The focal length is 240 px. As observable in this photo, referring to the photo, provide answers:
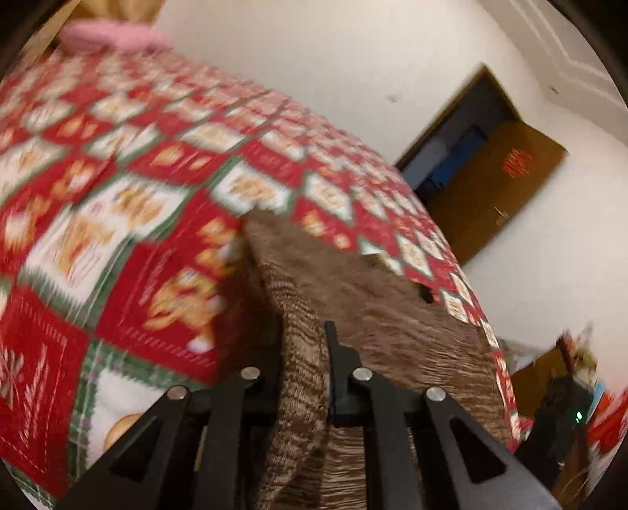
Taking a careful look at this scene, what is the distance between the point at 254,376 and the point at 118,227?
0.15 meters

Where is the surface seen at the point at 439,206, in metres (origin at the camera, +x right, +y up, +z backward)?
(1.545, 0.713, -2.436)

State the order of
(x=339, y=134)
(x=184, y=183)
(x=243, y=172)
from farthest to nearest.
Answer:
(x=339, y=134)
(x=243, y=172)
(x=184, y=183)

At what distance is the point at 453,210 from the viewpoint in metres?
2.23

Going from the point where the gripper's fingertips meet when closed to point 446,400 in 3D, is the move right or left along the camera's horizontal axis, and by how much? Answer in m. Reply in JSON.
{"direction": "right", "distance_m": 0.046}

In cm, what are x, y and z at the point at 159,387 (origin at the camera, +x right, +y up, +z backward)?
(-7.4, -6.1, -9.4)

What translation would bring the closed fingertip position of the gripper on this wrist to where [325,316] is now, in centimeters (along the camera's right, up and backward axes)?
(1.4, 0.0, -4.0)

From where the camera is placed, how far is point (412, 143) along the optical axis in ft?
6.35

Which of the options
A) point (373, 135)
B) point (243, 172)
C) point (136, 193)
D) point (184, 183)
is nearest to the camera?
point (136, 193)

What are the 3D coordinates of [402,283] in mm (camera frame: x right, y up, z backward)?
(128, -20, -302)

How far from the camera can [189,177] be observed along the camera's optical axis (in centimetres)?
20.7

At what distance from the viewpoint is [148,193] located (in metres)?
0.17

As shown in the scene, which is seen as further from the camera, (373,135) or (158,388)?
(373,135)

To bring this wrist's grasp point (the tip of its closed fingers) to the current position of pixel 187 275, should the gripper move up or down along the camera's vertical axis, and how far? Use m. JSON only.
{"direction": "up", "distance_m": 0.030}

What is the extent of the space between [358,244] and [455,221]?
245.6cm

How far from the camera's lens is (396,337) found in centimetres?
20.3

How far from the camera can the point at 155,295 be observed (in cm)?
12.3

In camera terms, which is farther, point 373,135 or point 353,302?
point 373,135

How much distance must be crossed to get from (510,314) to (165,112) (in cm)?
231.0

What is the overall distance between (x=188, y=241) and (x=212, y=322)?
0.214ft

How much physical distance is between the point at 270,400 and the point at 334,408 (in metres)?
0.02

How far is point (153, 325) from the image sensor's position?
11.2 centimetres

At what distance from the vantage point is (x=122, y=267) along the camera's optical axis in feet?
0.39

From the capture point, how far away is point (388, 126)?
1.83m

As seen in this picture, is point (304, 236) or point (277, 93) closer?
point (304, 236)

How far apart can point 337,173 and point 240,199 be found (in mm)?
286

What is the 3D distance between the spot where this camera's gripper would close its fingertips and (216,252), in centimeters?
9.1
